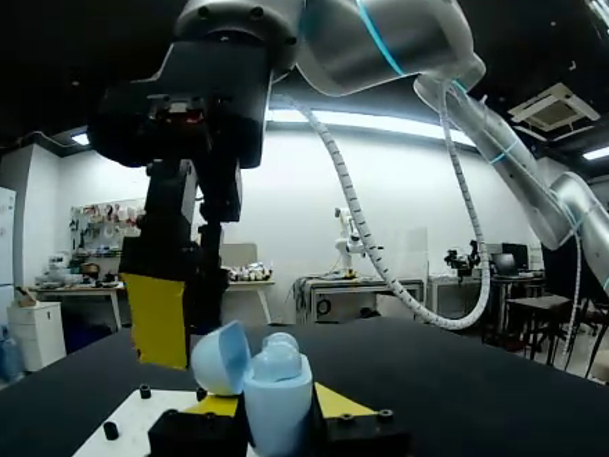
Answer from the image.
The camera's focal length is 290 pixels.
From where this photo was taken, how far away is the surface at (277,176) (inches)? Roughly 127.2 in
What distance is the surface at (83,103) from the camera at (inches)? Roughly 101.4 in
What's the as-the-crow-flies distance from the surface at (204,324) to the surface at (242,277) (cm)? Roughly 261.2 cm
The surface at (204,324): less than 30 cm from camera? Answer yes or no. Yes
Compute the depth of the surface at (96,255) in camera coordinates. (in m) Roughly 2.765 m
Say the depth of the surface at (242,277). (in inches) Roughly 106.0 in
